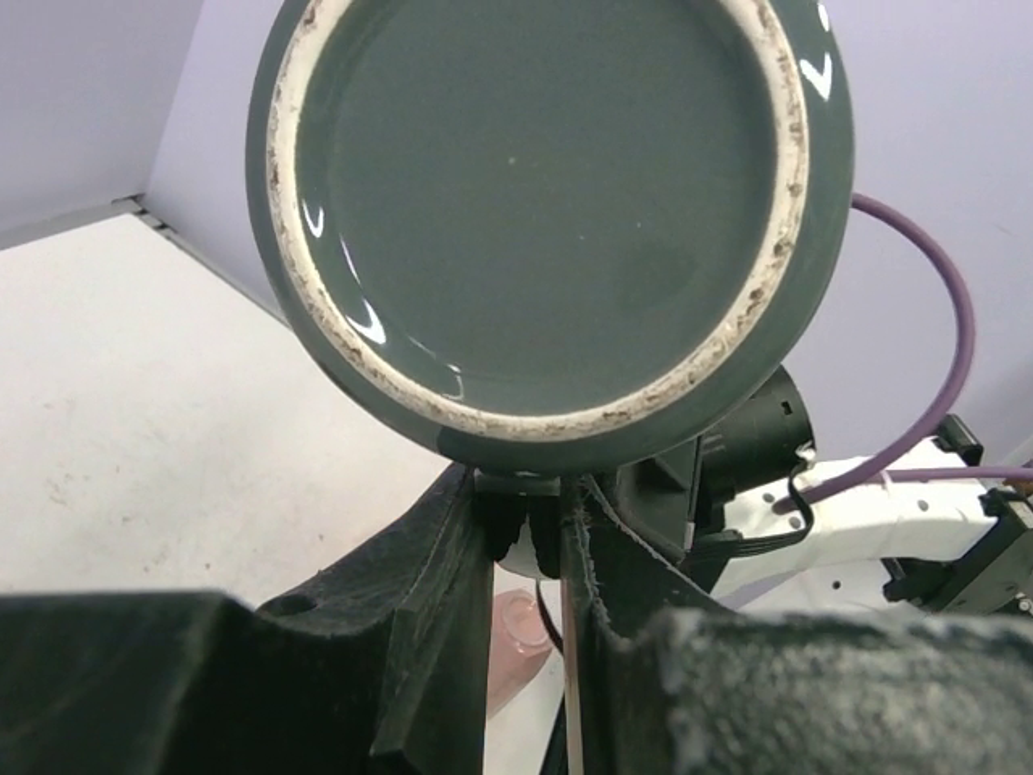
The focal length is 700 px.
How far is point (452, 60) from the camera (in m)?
0.089
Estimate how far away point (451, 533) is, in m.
0.099
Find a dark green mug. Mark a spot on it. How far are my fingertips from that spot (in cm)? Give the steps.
Where the fingertips would meet: at (524, 475), depth ≈ 14.9 cm
Dark green mug: at (549, 173), depth ≈ 9.0 cm
Ahead = object depth − fingertip depth = 9.0 − 14.9 = -5.9 cm
Right of the fingertips ≈ 0.5 cm
Down from the fingertips ≈ -4.6 cm
Distance = √(ahead² + right² + down²) = √((-5.9)² + 0.5² + (-4.6)²) = 7.5 cm
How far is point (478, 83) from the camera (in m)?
0.089
